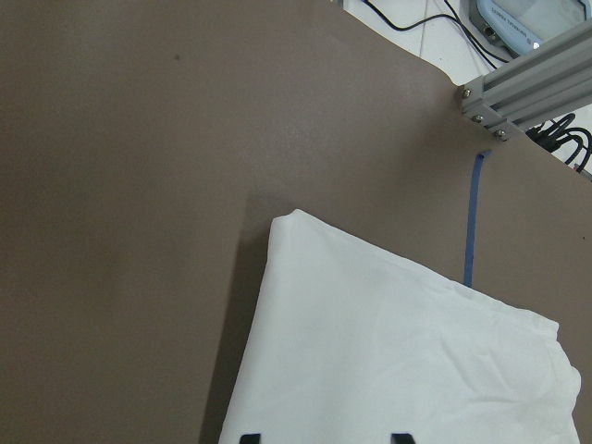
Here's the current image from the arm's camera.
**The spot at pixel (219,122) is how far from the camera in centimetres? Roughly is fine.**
28 centimetres

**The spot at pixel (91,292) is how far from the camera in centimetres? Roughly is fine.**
22 centimetres

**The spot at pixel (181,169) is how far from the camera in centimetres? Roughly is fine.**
26 centimetres

